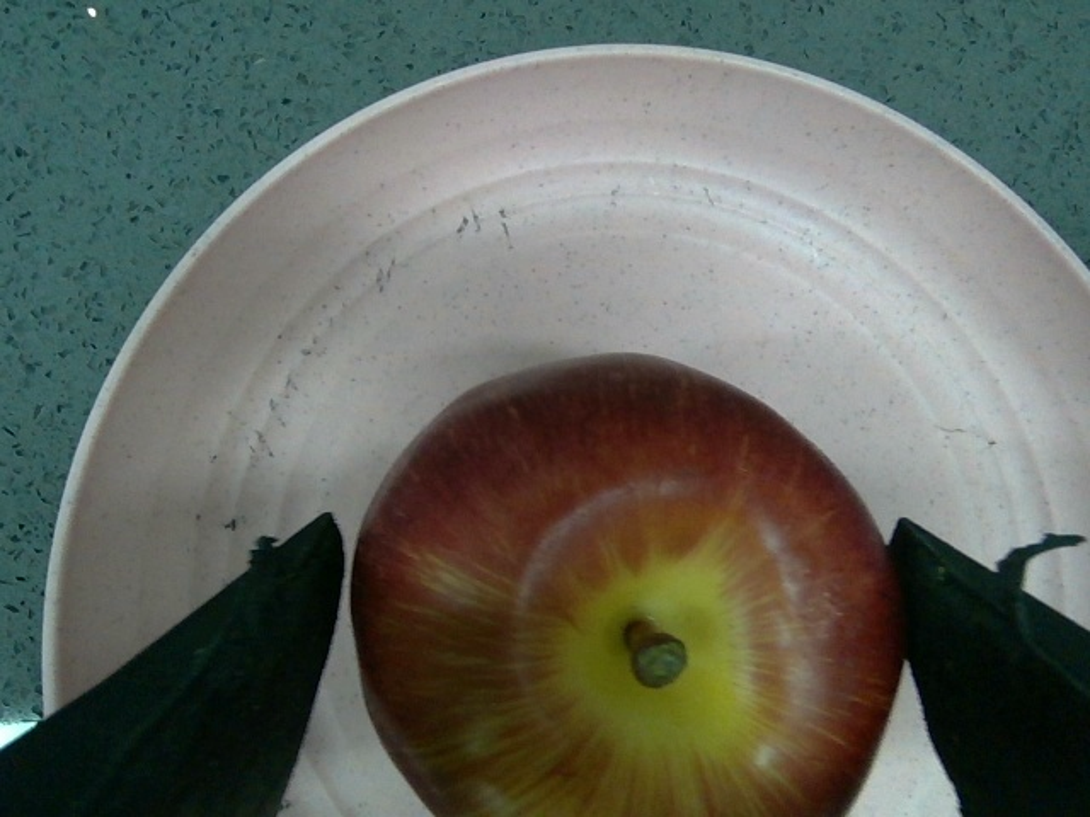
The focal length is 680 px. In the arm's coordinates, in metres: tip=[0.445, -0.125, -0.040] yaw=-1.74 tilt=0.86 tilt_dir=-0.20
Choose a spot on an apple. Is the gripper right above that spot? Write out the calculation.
Apple: pixel (625, 603)
Going straight down, the gripper lands at: (612, 542)
Gap right in the image ≈ -0.002 m
Gap up in the image ≈ -0.011 m
Image right, in the arm's axes = (cos(yaw), sin(yaw)) = (cos(-1.74), sin(-1.74)) = (-0.168, -0.986)
Image up, in the arm's axes = (-sin(yaw), cos(yaw)) = (0.986, -0.168)
Move = gap right · image right + gap up · image up = -0.002 · (-0.168, -0.986) + (-0.011) · (0.986, -0.168) = (-0.011, 0.004) m
New position = tip + move = (0.445, -0.125) + (-0.011, 0.004) = (0.434, -0.121) m
Distance to move = √((-0.011)² + 0.004²) = 0.012 m
Lined up (within 0.02 m)? 0.012 < 0.02, so yes
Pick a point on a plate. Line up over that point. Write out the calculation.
Plate: pixel (721, 213)
Going straight down, the gripper lands at: (612, 542)
Gap right in the image ≈ 0.033 m
Gap up in the image ≈ 0.086 m
Image right, in the arm's axes = (cos(yaw), sin(yaw)) = (cos(-1.74), sin(-1.74)) = (-0.168, -0.986)
Image up, in the arm's axes = (-sin(yaw), cos(yaw)) = (0.986, -0.168)
Move = gap right · image right + gap up · image up = 0.033 · (-0.168, -0.986) + 0.086 · (0.986, -0.168) = (0.079, -0.047) m
New position = tip + move = (0.445, -0.125) + (0.079, -0.047) = (0.524, -0.172) m
Distance to move = √(0.079² + (-0.047)²) = 0.092 m
Lined up before moving (within 0.02 m)? 0.092 ≥ 0.02, so no
